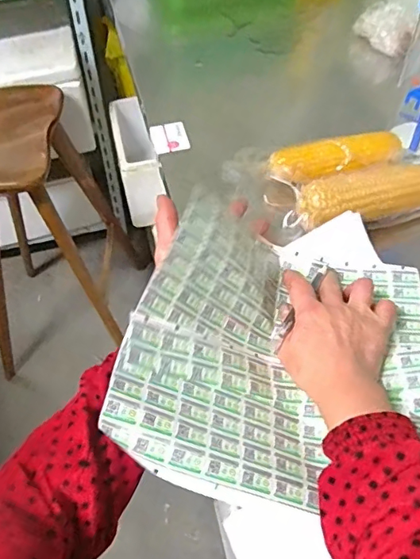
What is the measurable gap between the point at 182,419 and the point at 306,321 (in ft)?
0.47

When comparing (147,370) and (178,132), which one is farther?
(178,132)

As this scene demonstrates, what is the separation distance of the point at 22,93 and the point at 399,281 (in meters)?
1.06

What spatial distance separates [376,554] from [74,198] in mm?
1463

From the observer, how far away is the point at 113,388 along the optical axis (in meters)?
0.35

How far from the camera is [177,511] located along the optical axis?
123.0cm

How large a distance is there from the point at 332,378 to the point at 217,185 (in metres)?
0.30

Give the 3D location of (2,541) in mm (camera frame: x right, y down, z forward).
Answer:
(-124, 159, 271)

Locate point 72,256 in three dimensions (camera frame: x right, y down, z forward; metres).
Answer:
(-0.353, -0.048, 1.247)

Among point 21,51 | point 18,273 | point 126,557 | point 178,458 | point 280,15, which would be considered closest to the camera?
point 178,458

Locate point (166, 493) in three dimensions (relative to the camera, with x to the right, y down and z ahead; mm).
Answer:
(-118, 573, 1243)

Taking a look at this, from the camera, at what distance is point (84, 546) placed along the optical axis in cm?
32.9

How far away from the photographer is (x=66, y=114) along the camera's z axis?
1283 mm

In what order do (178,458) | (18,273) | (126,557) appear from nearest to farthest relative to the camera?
1. (178,458)
2. (126,557)
3. (18,273)

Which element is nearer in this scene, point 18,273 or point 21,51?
point 21,51

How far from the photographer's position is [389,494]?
1.022 feet

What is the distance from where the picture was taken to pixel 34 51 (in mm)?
1347

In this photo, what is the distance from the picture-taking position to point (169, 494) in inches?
48.91

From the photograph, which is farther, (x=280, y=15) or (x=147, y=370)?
(x=280, y=15)

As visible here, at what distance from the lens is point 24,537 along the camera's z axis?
0.915ft

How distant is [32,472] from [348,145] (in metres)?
0.48

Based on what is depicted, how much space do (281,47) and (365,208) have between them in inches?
20.92

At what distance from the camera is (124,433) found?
0.35 m
